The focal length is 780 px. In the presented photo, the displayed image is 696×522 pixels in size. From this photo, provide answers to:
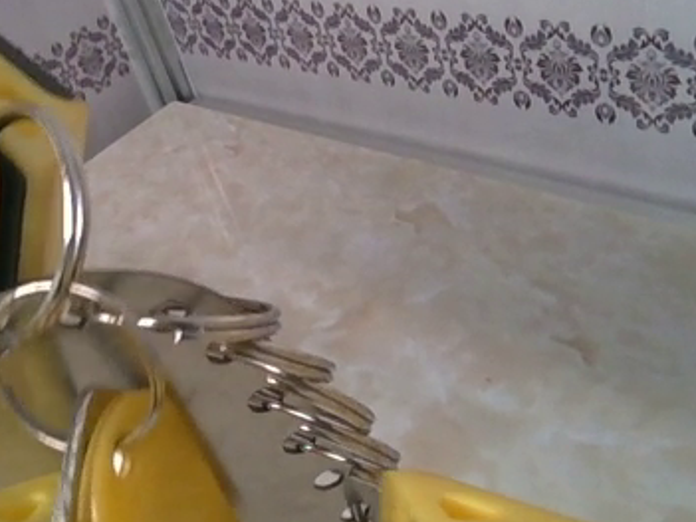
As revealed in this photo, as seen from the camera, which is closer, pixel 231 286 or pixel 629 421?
pixel 629 421

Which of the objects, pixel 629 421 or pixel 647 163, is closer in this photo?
pixel 629 421

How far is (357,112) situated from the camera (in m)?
0.685

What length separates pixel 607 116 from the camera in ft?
1.726

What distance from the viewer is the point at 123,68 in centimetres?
80.3

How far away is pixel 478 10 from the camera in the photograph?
0.536m

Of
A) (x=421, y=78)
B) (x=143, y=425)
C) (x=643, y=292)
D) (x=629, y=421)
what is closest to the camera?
(x=143, y=425)

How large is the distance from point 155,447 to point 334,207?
0.514m

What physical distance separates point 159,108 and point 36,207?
2.638ft

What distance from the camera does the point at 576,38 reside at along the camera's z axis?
0.503 metres

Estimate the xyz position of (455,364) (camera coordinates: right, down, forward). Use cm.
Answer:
(5.8, 5.7, 45.1)

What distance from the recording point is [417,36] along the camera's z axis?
585mm

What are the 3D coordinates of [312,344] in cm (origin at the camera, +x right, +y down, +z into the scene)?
(-2.3, 5.1, 48.6)

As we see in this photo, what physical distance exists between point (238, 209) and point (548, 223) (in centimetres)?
23.5

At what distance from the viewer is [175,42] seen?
80.3 centimetres

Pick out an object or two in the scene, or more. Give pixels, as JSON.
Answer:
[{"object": "wire ring", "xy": [72, 209]}]

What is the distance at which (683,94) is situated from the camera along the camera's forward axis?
0.484 m

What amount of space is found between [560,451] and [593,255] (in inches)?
5.60
